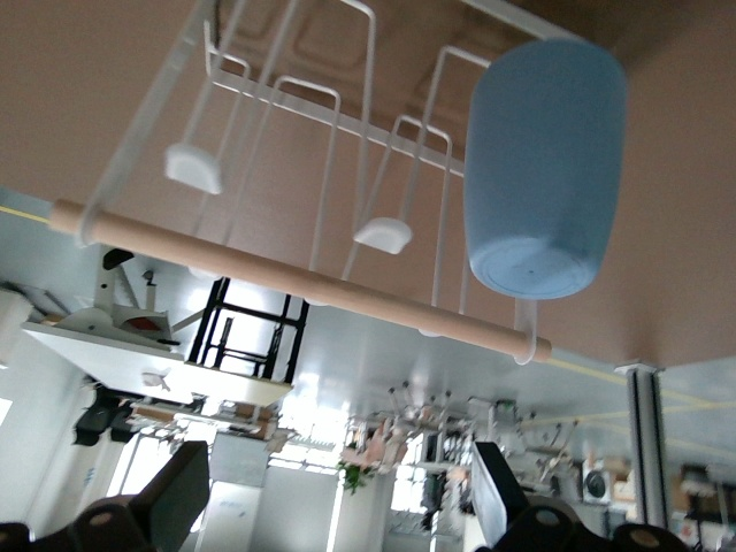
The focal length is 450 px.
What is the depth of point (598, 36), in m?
0.247
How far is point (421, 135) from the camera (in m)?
0.258
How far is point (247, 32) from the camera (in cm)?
27.9
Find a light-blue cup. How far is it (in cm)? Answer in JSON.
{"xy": [541, 173], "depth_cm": 18.3}
